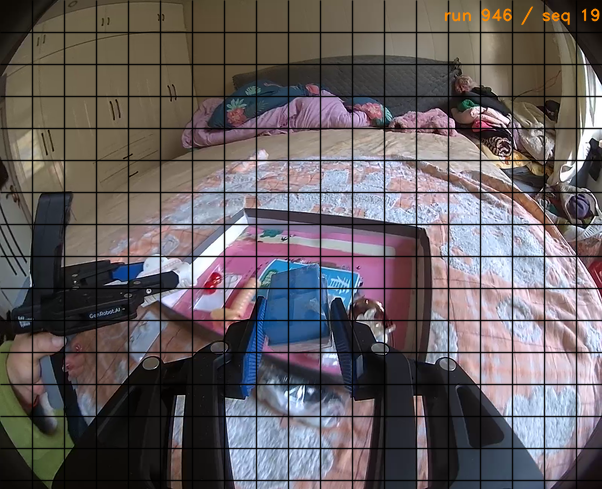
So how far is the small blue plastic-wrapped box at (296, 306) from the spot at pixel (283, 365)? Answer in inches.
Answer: 3.6
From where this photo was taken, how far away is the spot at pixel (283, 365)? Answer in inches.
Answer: 6.6
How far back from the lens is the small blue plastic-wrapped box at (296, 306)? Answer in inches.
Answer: 4.1
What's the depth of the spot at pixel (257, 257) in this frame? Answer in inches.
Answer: 13.1
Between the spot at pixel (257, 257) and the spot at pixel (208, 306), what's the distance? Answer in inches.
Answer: 4.2
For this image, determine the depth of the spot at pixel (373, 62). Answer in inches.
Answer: 54.2
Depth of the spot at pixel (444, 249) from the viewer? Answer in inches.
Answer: 11.6
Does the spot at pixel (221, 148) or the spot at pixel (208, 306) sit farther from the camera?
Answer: spot at pixel (221, 148)
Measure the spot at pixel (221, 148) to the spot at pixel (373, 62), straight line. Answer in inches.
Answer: 56.1
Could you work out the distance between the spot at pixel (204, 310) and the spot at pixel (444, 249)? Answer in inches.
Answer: 13.4
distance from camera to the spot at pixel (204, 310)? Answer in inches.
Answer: 9.8
